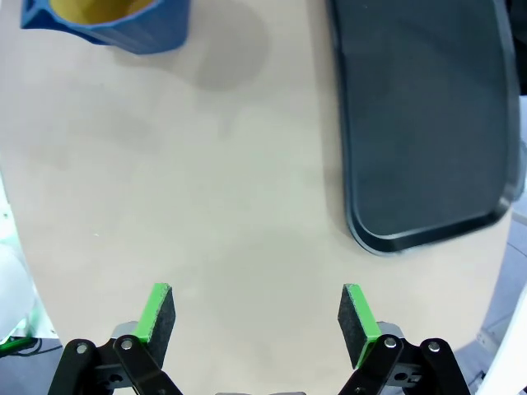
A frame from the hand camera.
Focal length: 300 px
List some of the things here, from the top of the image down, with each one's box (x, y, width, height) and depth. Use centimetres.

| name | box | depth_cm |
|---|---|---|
| black plastic tray | [329, 0, 191, 254] | 24.8 |
| blue measuring cup | [21, 0, 169, 54] | 10.9 |

